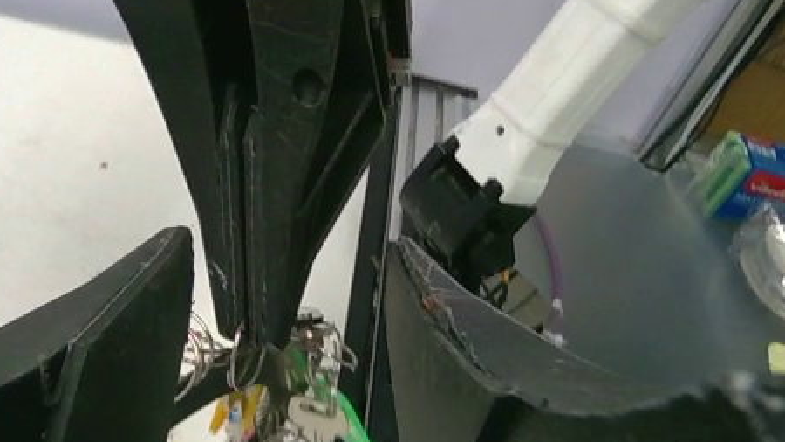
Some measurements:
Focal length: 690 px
How far are the tips of the gripper jaws from the silver key at <318, 418>? No need to be exact. 113 mm
